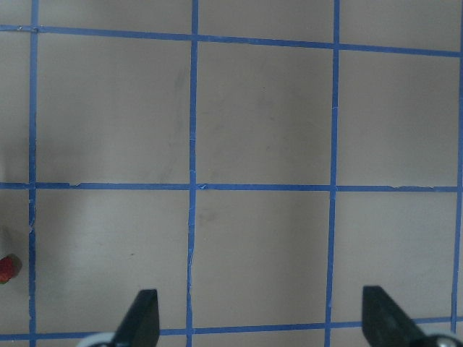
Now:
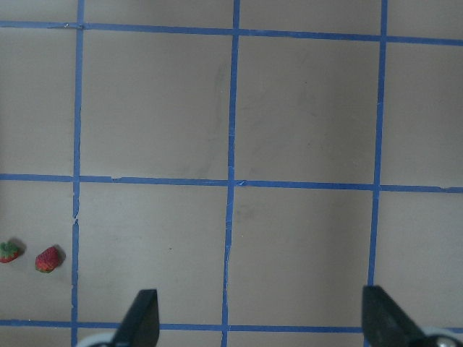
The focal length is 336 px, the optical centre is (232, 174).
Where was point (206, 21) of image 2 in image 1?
[165, 26]
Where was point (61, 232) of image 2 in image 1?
[17, 241]
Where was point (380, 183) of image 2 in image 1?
[336, 184]
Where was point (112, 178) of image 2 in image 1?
[70, 184]
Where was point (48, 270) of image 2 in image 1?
[2, 281]
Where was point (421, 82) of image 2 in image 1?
[372, 88]
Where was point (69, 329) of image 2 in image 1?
[27, 341]
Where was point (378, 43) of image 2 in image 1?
[331, 50]
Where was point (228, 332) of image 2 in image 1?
[193, 336]
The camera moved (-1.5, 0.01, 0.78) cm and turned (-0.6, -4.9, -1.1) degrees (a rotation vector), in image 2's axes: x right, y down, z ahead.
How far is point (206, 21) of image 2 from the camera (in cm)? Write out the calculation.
Match in image 1: (165, 26)
Lens distortion: small
Without the rotation = (165, 26) rotated by (0.6, 4.9, 1.1) degrees = (197, 23)
Disparity in x = 197 - 206 = -9 px, too small to triangulate
Estimated depth ≈ 52.3 cm
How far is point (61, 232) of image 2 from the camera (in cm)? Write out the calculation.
Match in image 1: (17, 241)
Lens distortion: small
Without the rotation = (17, 241) rotated by (0.6, 4.9, 1.1) degrees = (55, 231)
Disparity in x = 55 - 61 = -6 px, too small to triangulate
Estimated depth ≈ 52.5 cm
